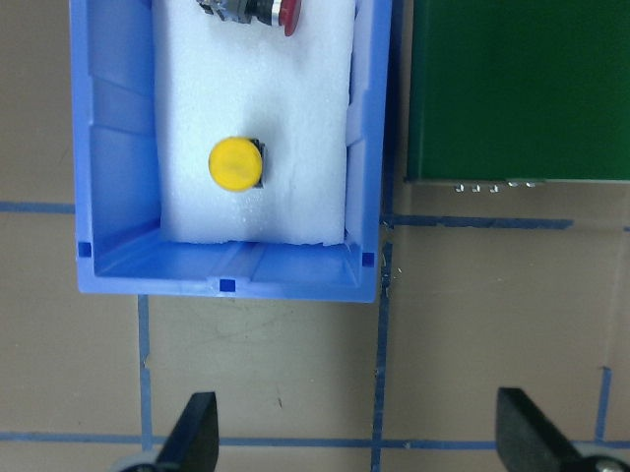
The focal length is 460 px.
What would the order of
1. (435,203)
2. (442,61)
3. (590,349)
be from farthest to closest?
(590,349) → (435,203) → (442,61)

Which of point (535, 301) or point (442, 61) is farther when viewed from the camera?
point (535, 301)

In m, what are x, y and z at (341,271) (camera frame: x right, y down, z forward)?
(0.018, 0.026, 0.345)

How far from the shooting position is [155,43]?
38.8cm

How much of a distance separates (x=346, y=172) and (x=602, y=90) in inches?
8.46

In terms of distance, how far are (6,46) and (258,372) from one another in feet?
1.274

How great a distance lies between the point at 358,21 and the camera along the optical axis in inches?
14.14

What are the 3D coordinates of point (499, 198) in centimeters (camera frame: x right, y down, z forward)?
(17.9, -3.9, 44.8)

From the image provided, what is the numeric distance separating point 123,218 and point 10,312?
208 mm

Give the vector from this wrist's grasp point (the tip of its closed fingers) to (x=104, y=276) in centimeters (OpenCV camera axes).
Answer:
(-15.8, -3.1, 15.2)

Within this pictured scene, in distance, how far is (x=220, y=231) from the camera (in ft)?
1.357

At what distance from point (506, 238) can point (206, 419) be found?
39.5 cm

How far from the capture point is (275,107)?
39.7 centimetres

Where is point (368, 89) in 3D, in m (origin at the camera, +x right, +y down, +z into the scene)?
(0.033, -0.095, 0.293)

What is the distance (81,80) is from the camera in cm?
29.2

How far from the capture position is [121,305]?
0.458m

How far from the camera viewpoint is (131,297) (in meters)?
0.456

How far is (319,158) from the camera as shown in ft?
1.326

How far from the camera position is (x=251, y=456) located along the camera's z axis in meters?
0.489

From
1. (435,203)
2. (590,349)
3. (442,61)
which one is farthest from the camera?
(590,349)

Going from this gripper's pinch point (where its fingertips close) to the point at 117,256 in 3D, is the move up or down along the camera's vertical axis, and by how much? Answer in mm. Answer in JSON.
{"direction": "up", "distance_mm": 44}

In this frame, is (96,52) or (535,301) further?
(535,301)

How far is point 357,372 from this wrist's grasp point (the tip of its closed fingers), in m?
0.327

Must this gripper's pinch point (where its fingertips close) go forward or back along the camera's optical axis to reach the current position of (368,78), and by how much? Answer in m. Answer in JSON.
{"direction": "forward", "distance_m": 0.134}

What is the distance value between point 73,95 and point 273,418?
0.357m

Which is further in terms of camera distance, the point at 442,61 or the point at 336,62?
the point at 336,62

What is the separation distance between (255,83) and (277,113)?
31mm
